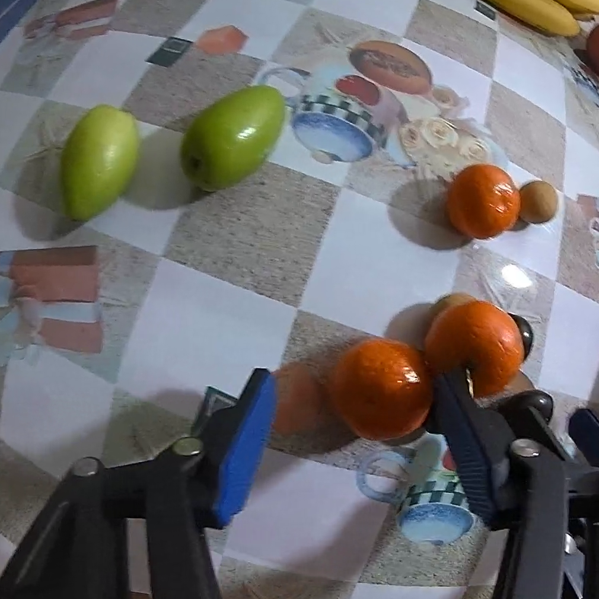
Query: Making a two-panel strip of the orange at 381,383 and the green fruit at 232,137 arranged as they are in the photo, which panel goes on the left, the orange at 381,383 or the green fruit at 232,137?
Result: The green fruit
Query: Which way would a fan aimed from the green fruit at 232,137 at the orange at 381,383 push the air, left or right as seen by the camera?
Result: Right
